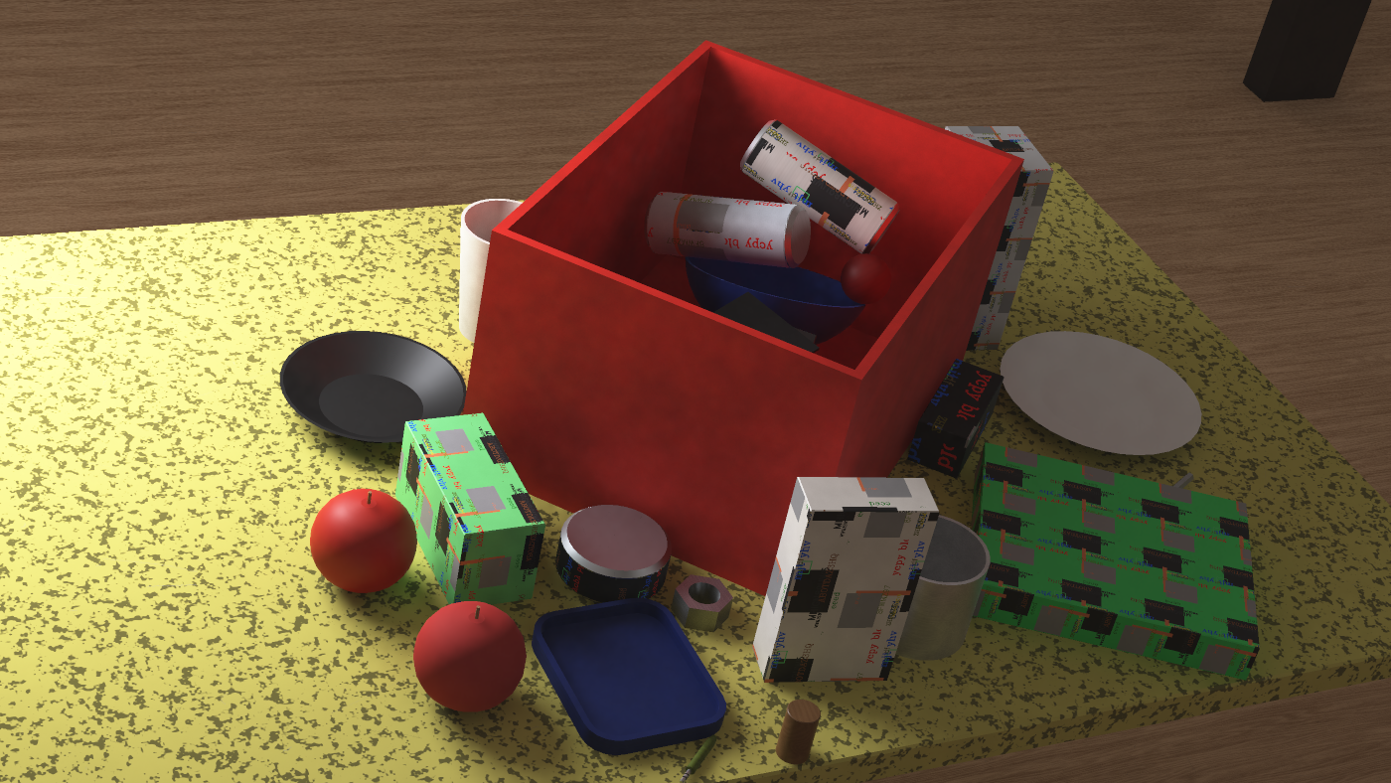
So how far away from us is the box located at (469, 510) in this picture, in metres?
1.69 m

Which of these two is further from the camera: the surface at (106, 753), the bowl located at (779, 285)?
The bowl located at (779, 285)

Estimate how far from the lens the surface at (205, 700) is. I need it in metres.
1.59 m

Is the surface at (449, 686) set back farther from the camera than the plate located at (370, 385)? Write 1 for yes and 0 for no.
0

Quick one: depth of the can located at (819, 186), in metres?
1.96 m

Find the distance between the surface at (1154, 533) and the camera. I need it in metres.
1.89 m

